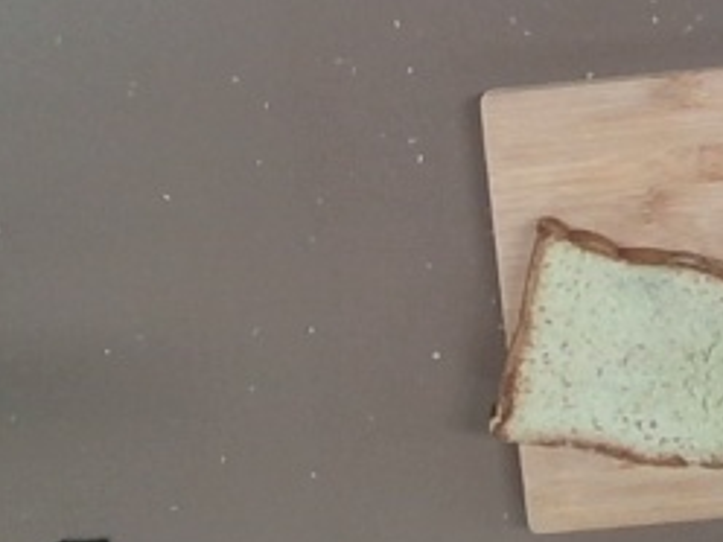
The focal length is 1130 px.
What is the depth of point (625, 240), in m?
0.569
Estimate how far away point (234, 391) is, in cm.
60.0
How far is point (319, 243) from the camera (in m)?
0.583
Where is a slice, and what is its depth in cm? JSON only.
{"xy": [651, 356], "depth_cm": 56.1}
